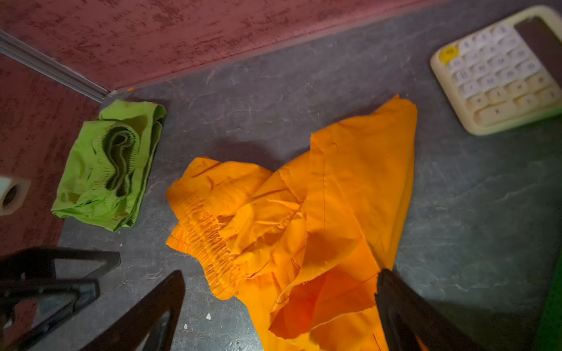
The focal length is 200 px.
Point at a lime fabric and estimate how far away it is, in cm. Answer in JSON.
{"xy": [102, 185], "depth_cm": 41.9}
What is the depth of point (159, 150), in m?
0.465
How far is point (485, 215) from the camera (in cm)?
22.8
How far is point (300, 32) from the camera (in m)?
0.397
